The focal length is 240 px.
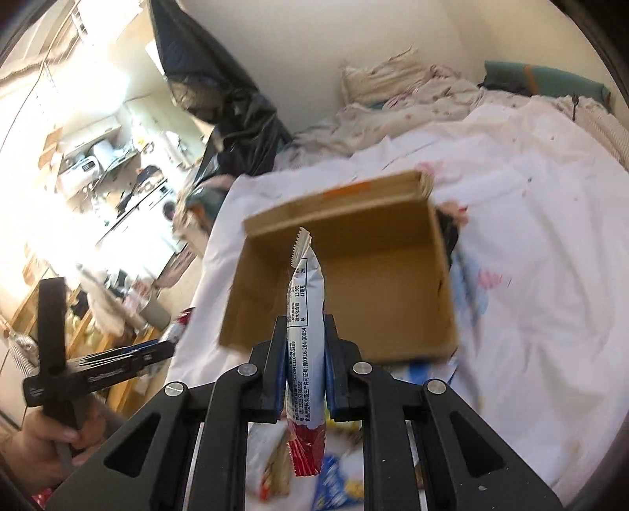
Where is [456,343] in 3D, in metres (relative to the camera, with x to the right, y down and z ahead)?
(0.132, 0.071, 0.173)

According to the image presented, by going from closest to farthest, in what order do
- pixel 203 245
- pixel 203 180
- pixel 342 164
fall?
1. pixel 203 180
2. pixel 342 164
3. pixel 203 245

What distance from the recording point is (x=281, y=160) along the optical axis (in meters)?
1.035

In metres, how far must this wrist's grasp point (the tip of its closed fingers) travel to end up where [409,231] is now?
0.236

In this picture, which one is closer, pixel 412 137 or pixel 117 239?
pixel 412 137

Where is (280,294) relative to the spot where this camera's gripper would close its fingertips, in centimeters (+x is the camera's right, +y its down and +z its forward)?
(-4.3, 2.0, 28.5)

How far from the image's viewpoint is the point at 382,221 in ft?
0.974

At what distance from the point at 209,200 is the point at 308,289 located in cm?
63.0

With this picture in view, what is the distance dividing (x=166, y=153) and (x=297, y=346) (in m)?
3.431

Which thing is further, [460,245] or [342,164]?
[342,164]

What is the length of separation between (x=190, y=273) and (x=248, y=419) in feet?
7.411

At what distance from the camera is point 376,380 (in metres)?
0.070

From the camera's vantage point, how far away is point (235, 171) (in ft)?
2.524

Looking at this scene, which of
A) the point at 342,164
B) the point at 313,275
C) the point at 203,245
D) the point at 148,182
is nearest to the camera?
the point at 313,275

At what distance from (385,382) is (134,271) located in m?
2.798

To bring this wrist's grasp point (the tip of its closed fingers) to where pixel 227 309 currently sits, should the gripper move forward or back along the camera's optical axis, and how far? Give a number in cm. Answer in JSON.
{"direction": "forward", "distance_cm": 18.3}

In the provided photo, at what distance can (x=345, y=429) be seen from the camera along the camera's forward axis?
22.1 centimetres

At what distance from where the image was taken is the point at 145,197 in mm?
2397

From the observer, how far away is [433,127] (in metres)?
0.642

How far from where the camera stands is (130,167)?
2492 mm

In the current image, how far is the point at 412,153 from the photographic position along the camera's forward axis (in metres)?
0.621

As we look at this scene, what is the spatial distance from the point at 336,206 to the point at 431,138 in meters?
0.470

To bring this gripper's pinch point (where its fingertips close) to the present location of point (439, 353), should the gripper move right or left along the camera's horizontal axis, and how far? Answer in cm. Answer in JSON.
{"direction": "right", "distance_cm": 11.9}

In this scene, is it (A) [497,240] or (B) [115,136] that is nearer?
(A) [497,240]

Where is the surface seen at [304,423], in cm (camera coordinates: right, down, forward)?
(0.0, 6.7, 8.4)

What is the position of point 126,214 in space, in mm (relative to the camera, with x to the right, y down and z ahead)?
(-2033, -535, 2179)

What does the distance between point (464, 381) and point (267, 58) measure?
5.879 feet
